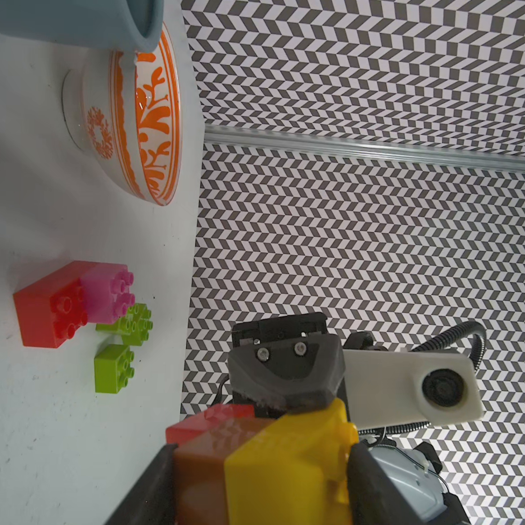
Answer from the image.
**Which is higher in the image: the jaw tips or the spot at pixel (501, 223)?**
the spot at pixel (501, 223)

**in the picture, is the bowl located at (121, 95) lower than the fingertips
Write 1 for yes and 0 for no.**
0

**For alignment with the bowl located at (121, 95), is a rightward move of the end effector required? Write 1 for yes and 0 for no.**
0

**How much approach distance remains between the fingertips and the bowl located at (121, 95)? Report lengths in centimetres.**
13.8

